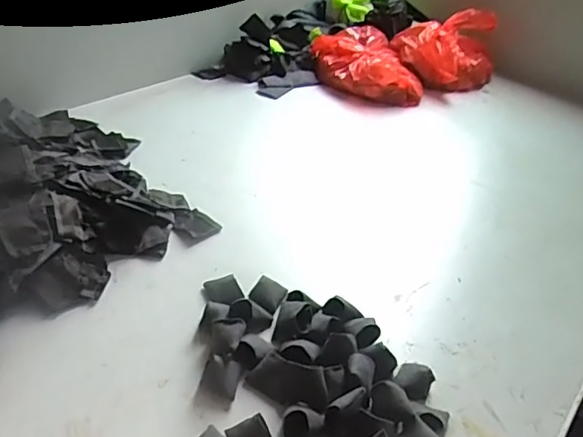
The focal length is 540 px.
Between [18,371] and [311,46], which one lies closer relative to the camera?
[18,371]

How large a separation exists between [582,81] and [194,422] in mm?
1167

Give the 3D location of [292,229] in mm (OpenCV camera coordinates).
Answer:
(2, 15, 724)

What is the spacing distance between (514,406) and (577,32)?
1029 mm

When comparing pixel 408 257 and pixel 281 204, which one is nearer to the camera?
pixel 408 257

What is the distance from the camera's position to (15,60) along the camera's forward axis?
903 millimetres

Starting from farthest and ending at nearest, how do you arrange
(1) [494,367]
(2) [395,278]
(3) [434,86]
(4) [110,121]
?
(3) [434,86] > (4) [110,121] > (2) [395,278] > (1) [494,367]

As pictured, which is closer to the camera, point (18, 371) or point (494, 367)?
point (18, 371)

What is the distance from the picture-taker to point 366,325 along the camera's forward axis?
22.46 inches

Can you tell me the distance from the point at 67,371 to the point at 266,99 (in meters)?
0.672

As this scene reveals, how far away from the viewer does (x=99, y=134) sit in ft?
2.784

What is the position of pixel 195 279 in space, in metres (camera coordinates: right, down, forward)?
(-0.111, 0.071, 0.625)

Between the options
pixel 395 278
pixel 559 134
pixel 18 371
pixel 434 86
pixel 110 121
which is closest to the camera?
pixel 18 371

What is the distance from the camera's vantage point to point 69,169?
2.184 feet

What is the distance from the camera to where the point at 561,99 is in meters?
1.290

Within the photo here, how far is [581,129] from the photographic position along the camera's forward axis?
1068 mm

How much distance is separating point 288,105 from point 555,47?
727mm

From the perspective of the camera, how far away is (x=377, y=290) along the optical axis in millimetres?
640

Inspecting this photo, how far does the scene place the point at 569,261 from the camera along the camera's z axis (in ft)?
2.343

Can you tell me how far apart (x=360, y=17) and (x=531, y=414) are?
37.59 inches

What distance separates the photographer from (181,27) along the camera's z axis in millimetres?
1055

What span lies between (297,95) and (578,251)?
0.579 m

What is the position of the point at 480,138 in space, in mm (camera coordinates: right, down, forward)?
(356, -150, 1008)
